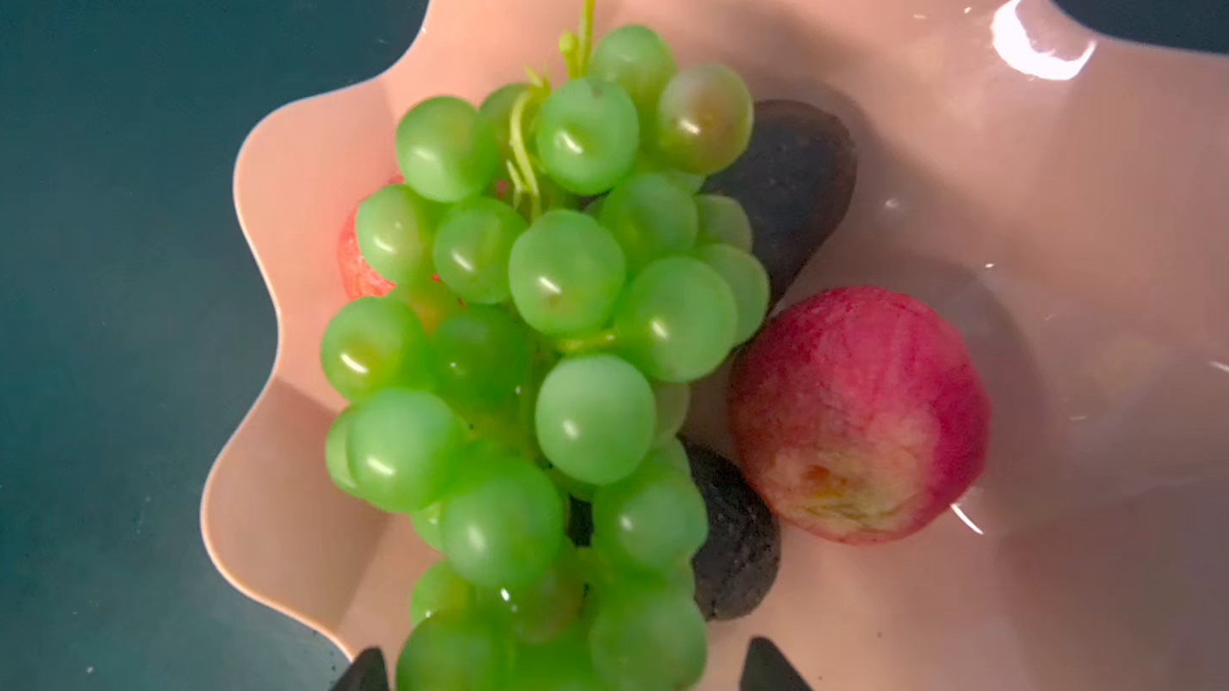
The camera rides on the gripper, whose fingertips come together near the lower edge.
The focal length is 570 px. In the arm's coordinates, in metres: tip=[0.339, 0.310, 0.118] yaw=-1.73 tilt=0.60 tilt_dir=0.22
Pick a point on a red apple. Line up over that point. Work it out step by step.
Red apple: at (858, 397)
Going straight down, the gripper lands at: (541, 690)
Gap right in the picture: about 0.061 m
Gap up in the picture: about 0.046 m
Picture right, in the arm's axes = (cos(yaw), sin(yaw)) = (cos(-1.73), sin(-1.73)) = (-0.159, -0.987)
Picture up, in the arm's axes = (-sin(yaw), cos(yaw)) = (0.987, -0.159)
Move = gap right * picture right + gap up * picture up = 0.061 * (-0.159, -0.987) + 0.046 * (0.987, -0.159) = (0.036, -0.068) m
Goal = tip + move = (0.339, 0.310) + (0.036, -0.068) = (0.375, 0.242) m
Distance to move = sqrt(0.036^2 + (-0.068)^2) = 0.077 m
Lined up to begin with (within 0.02 m)? 0.077 >= 0.02, so no
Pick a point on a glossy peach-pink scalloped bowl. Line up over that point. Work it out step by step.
Glossy peach-pink scalloped bowl: at (1108, 638)
Going straight down, the gripper lands at: (541, 690)
Gap right in the picture: about 0.115 m
Gap up in the picture: about -0.005 m, after correcting for the viewing angle (in raw pixels, the point is above the landing spot)
Picture right, in the arm's axes = (cos(yaw), sin(yaw)) = (cos(-1.73), sin(-1.73)) = (-0.159, -0.987)
Picture up, in the arm's axes = (-sin(yaw), cos(yaw)) = (0.987, -0.159)
Move = gap right * picture right + gap up * picture up = 0.115 * (-0.159, -0.987) + (-0.005) * (0.987, -0.159) = (-0.023, -0.113) m
Goal = tip + move = (0.339, 0.310) + (-0.023, -0.113) = (0.316, 0.197) m
Distance to move = sqrt((-0.023)^2 + (-0.113)^2) = 0.115 m
Lined up to begin with (within 0.02 m)? 0.115 >= 0.02, so no
